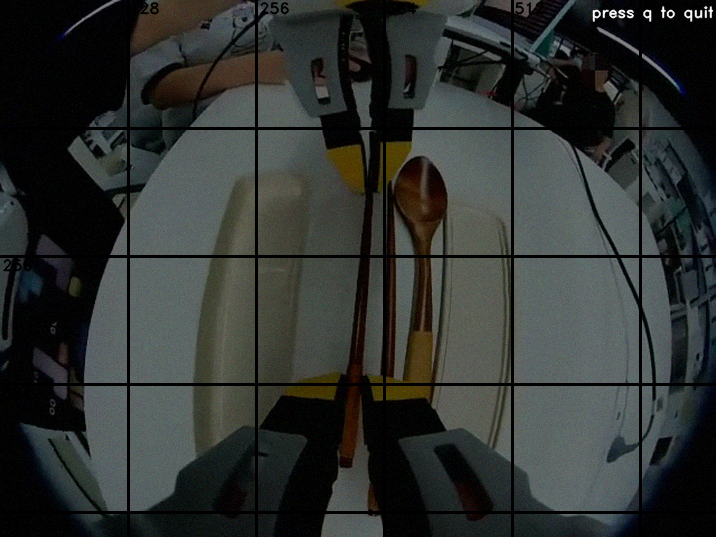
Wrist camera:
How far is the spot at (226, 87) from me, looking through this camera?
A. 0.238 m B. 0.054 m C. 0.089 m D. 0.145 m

A

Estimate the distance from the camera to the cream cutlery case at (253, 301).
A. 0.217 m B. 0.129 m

B

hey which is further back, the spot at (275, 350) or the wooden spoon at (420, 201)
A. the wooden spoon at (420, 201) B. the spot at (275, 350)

A

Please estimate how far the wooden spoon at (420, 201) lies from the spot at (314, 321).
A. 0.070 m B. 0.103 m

B

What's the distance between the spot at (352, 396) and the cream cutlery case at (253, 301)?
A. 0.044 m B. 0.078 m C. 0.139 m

B

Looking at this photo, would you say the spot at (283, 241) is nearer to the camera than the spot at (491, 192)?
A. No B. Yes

B

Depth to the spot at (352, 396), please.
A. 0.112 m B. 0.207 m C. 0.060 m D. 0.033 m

A

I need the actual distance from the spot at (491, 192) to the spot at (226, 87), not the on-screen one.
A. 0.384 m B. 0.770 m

A

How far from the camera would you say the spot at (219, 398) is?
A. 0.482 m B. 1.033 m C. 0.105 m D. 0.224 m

C

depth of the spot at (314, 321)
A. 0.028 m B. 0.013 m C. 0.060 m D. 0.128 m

D

